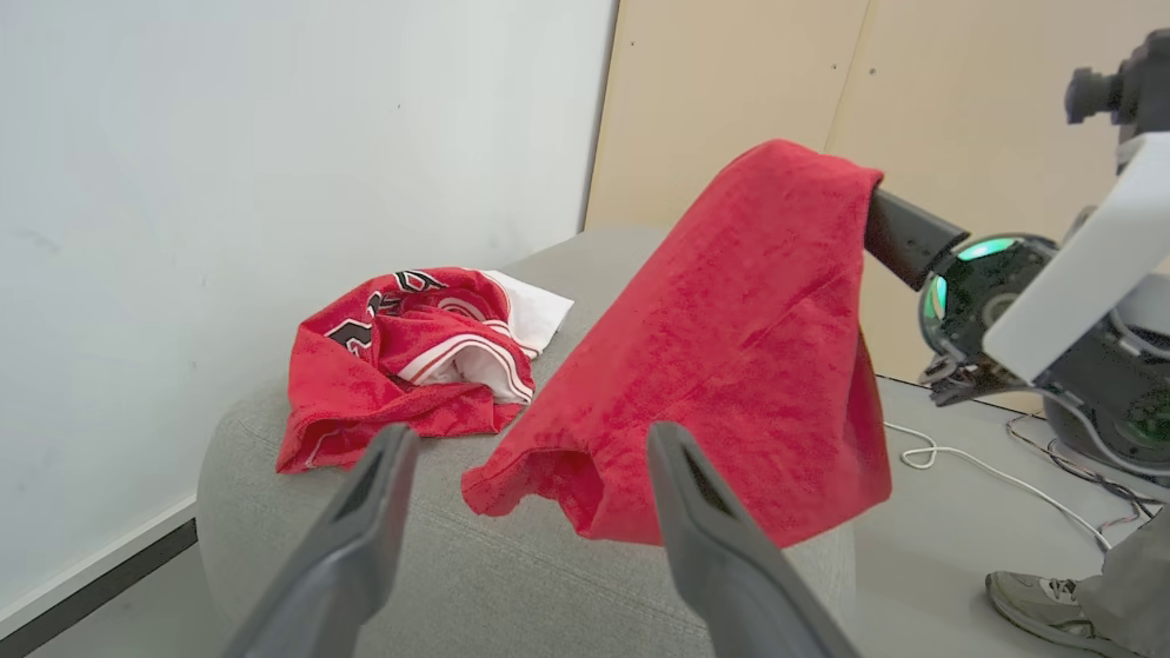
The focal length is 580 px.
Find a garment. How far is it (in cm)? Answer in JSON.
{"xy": [414, 354], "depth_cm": 45.0}
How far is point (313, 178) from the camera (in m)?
0.778
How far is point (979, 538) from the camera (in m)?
0.961
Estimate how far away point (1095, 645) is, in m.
0.730
